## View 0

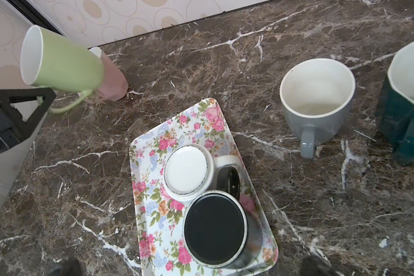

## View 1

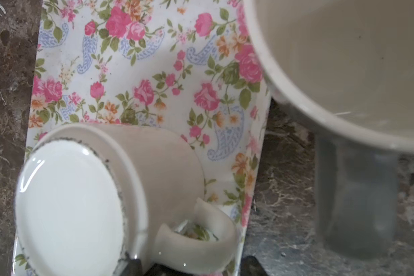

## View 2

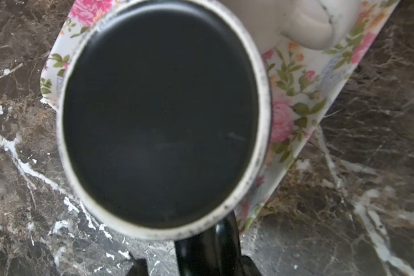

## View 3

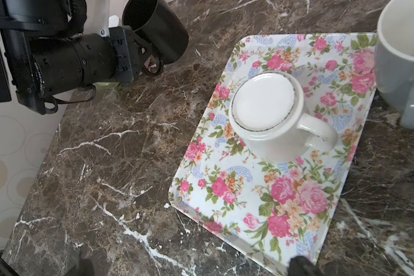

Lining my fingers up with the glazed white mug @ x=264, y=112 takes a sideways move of 3 in right.
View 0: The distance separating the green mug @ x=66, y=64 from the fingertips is 14 in.
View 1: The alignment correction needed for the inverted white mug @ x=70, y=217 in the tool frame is 2 in left and 0 in up.
